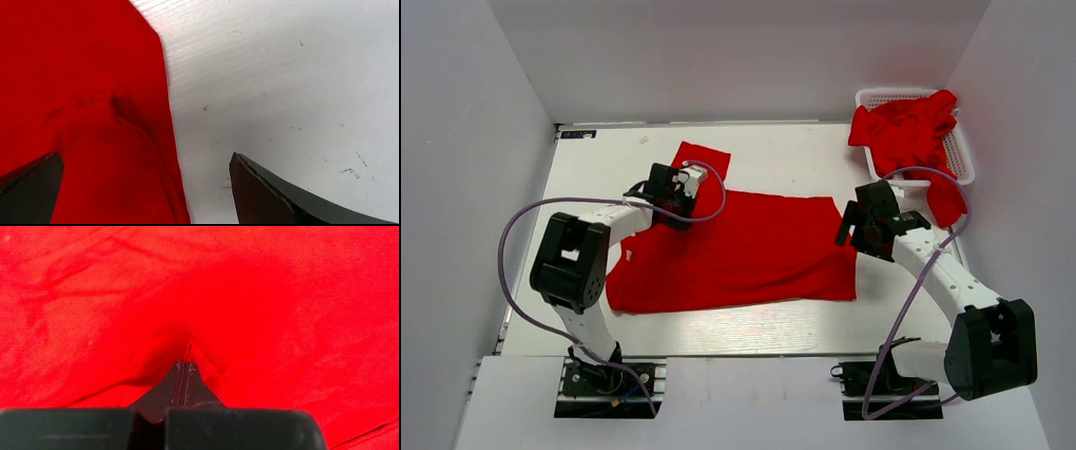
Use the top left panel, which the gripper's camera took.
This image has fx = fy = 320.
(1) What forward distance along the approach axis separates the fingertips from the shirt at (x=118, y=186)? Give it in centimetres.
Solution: 3.5
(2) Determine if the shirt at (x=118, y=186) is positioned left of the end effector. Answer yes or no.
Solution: yes
